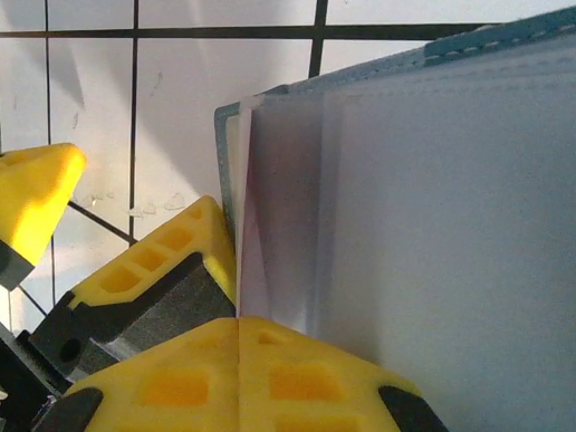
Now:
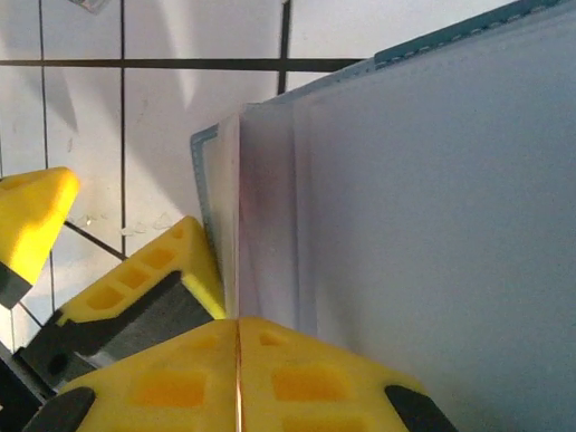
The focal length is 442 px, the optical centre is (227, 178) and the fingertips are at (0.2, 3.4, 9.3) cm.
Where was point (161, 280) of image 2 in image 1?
[180, 263]
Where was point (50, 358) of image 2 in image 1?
[62, 344]
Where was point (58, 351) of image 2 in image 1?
[70, 336]
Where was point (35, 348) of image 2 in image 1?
[44, 333]
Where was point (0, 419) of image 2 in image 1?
[5, 407]
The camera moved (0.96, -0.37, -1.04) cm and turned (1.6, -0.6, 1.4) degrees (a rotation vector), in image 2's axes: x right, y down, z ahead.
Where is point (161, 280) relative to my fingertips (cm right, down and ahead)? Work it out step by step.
Same point in image 1: (180, 263)
Lens distortion: small
Corrected for the turn = (180, 263) rotated by (-1.6, 0.6, -1.4) degrees = (187, 277)
Shift in x = 187 - 161 = 26 px
Pixels from centre = 187 - 227 = -40 px
Depth = (focal length * move right - pixels from centre * move ahead) / shift = (442 * 0.96 - (-40) * (-1.04)) / 26 = (424.32 - 41.6) / 26 = 382.72 / 26 = 14.7 cm
Right of the camera = (x - centre x) * depth / focal length = (161 - 227) * 14.7 / 442 = -2.2 cm
Down from the camera = (y - centre y) * depth / focal length = (280 - 178) * 14.7 / 442 = 3.4 cm
From the fingertips = (right, down, depth) - fingertips = (-2.2, 3.4, 14.7) - (0.2, 3.4, 9.3) = (-2.4, 0.0, 5.4) cm
Would closing now pinch that exact spot? no
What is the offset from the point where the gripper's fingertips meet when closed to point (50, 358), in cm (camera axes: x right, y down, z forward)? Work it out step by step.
Same point in image 1: (62, 344)
Lens distortion: small
Corrected for the turn = (62, 344) rotated by (-1.6, 0.6, -1.4) degrees = (70, 362)
Shift in x = 70 - 50 = 20 px
Pixels from centre = 70 - 227 = -157 px
Depth = (focal length * move right - pixels from centre * move ahead) / shift = (442 * 0.96 - (-157) * (-1.04)) / 20 = (424.32 - 163.28) / 20 = 261.04 / 20 = 13.1 cm
Right of the camera = (x - centre x) * depth / focal length = (50 - 227) * 13.1 / 442 = -5.2 cm
Down from the camera = (y - centre y) * depth / focal length = (358 - 178) * 13.1 / 442 = 5.3 cm
From the fingertips = (right, down, depth) - fingertips = (-5.2, 5.3, 13.1) - (0.2, 3.4, 9.3) = (-5.4, 1.9, 3.8) cm
Would closing now pinch that exact spot? no
